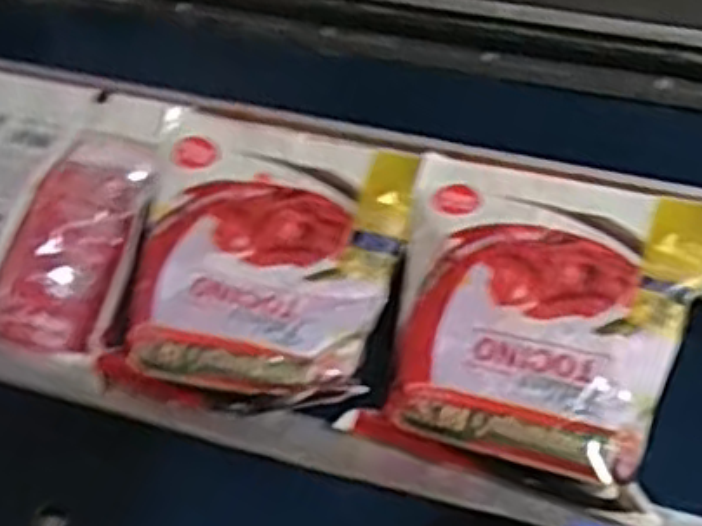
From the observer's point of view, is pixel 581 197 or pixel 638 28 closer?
pixel 581 197

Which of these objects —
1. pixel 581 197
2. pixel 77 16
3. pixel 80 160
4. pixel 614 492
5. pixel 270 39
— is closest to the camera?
pixel 614 492

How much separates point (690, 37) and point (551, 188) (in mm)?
149

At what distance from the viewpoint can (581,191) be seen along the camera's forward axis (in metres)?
0.517

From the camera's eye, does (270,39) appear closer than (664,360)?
No

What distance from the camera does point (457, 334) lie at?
0.480m

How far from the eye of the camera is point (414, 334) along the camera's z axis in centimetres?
49.4

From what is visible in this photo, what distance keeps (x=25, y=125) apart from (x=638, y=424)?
1.225ft

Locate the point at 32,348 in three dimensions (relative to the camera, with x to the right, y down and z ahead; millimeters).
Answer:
(-162, 43, 547)

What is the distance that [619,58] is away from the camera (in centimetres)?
59.0

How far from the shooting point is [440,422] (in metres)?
0.469

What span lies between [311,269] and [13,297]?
154mm

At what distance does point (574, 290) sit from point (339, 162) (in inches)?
5.61

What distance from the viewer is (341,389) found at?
0.502 meters

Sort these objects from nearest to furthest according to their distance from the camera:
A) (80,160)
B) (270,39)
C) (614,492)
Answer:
1. (614,492)
2. (80,160)
3. (270,39)

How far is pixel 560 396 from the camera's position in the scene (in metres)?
0.458

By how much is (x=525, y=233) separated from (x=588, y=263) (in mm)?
34

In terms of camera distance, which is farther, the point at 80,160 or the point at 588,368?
the point at 80,160

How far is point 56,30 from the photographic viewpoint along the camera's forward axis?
740mm

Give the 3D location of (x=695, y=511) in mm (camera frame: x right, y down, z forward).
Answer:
(153, 110, 464)

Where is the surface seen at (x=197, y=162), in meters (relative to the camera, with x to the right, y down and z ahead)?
(-0.081, -0.053, 0.565)

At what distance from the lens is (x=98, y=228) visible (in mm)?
563

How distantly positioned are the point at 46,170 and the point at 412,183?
0.201 meters
